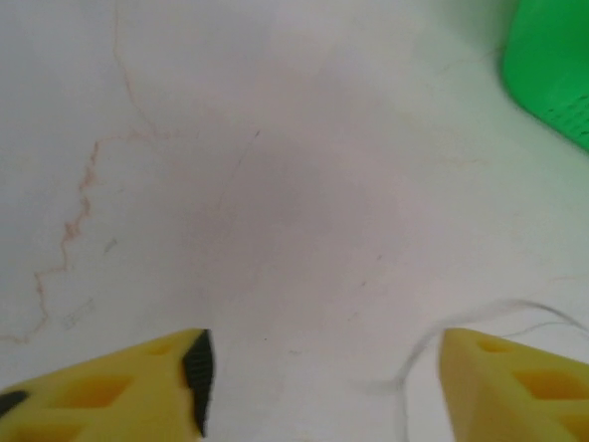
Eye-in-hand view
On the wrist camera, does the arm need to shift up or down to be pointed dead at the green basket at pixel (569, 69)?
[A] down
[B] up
[B] up
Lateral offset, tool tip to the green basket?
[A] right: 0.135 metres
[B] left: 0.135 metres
[A] right: 0.135 metres
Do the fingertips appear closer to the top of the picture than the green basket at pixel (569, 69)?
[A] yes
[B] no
[B] no
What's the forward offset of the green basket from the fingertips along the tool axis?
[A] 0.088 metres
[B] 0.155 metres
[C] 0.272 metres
[B] 0.155 metres
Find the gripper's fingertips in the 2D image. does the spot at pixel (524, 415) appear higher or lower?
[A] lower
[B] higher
[A] lower
